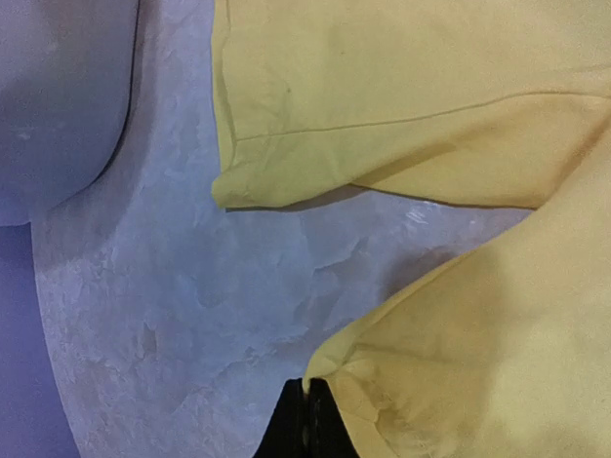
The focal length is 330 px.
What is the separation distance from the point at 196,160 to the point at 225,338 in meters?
0.101

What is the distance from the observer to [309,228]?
15.5 centimetres

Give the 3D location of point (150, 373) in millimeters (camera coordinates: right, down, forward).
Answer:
(-103, 97, 191)

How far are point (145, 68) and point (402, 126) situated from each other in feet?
0.625

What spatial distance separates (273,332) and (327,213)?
6.4 cm

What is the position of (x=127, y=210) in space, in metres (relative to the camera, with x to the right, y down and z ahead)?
(-0.120, -0.012, 0.202)

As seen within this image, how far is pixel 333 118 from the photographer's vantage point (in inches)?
5.73

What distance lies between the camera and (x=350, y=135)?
0.137 m

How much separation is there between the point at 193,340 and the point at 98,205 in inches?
5.05

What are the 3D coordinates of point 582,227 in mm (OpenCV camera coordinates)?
(101, 0, 92)

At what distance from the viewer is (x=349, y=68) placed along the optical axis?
5.90 inches

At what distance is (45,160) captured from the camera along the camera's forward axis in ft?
0.512

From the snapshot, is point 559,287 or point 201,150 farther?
point 201,150

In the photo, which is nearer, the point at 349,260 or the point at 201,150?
the point at 349,260

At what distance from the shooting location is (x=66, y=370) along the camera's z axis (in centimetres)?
23.6

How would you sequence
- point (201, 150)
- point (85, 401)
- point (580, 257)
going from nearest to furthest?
point (580, 257), point (201, 150), point (85, 401)

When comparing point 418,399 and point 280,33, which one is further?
point 280,33

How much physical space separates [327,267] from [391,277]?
0.097 feet

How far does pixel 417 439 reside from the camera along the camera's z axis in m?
0.111

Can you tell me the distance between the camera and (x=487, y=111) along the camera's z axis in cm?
11.0

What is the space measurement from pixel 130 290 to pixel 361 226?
0.516 feet

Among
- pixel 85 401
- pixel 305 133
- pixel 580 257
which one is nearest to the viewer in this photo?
pixel 580 257

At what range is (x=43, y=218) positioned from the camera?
0.253 m
